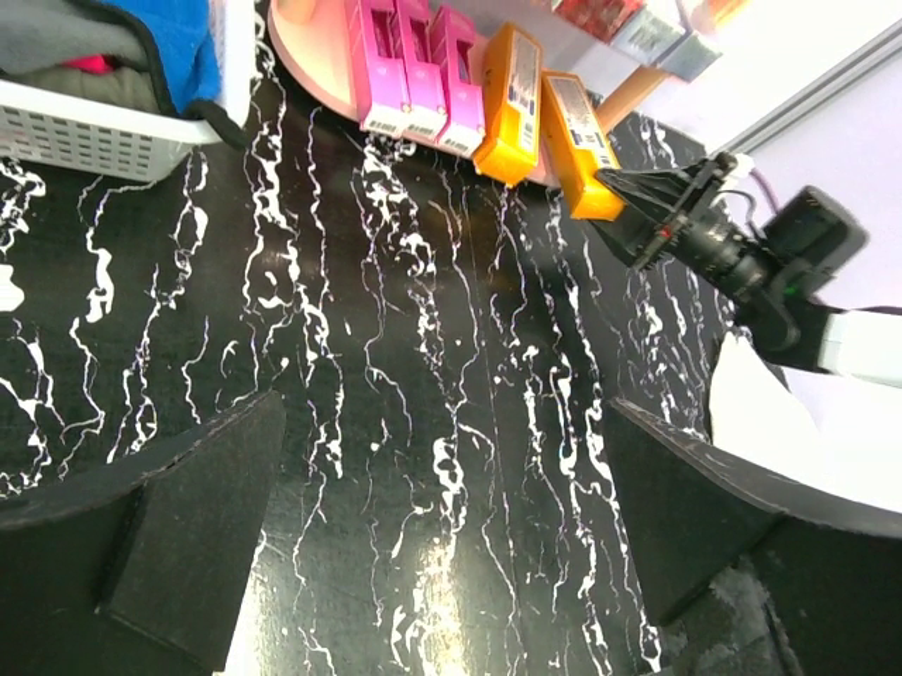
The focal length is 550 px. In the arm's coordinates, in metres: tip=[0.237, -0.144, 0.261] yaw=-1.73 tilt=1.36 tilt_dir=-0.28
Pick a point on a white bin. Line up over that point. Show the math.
White bin: pixel (48, 127)
Going straight down, the gripper lands at: (244, 525)
Offset right in the image ≈ -0.157 m
Offset up in the image ≈ 0.193 m
Image right, in the arm's axes = (cos(yaw), sin(yaw)) = (cos(-1.73), sin(-1.73)) = (-0.159, -0.987)
Image up, in the arm's axes = (-sin(yaw), cos(yaw)) = (0.987, -0.159)
Move = offset right * image right + offset up * image up = -0.157 * (-0.159, -0.987) + 0.193 * (0.987, -0.159) = (0.215, 0.124) m
Goal = tip + move = (0.237, -0.144) + (0.215, 0.124) = (0.452, -0.020) m
Distance to move = sqrt(0.215^2 + 0.124^2) = 0.248 m
Lined up already (within 0.02 m)? 0.248 >= 0.02, so no
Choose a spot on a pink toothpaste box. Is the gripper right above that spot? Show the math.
Pink toothpaste box: pixel (427, 120)
Going straight down, the gripper lands at: (244, 525)
Offset right in the image ≈ 0.084 m
Offset up in the image ≈ 0.346 m
Image right, in the arm's axes = (cos(yaw), sin(yaw)) = (cos(-1.73), sin(-1.73)) = (-0.159, -0.987)
Image up, in the arm's axes = (-sin(yaw), cos(yaw)) = (0.987, -0.159)
Move = offset right * image right + offset up * image up = 0.084 * (-0.159, -0.987) + 0.346 * (0.987, -0.159) = (0.328, -0.138) m
Goal = tip + move = (0.237, -0.144) + (0.328, -0.138) = (0.565, -0.282) m
Distance to move = sqrt(0.328^2 + (-0.138)^2) = 0.356 m
Lined up (within 0.02 m)? 0.356 >= 0.02, so no
